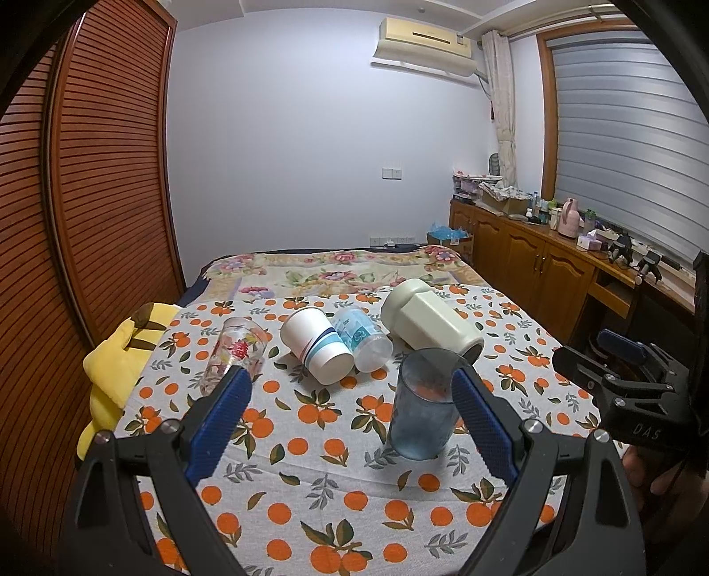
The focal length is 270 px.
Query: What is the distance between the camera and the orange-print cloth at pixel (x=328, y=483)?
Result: 20.6 cm
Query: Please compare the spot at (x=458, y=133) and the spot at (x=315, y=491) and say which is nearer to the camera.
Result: The spot at (x=315, y=491)
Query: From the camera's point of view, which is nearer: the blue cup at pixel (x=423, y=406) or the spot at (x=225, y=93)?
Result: The blue cup at pixel (x=423, y=406)
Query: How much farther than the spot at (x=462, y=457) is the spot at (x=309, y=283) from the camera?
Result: 96.9 cm
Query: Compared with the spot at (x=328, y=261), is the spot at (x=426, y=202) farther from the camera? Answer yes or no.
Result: Yes
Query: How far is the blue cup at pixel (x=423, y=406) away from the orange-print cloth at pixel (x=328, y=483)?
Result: 11.8 cm
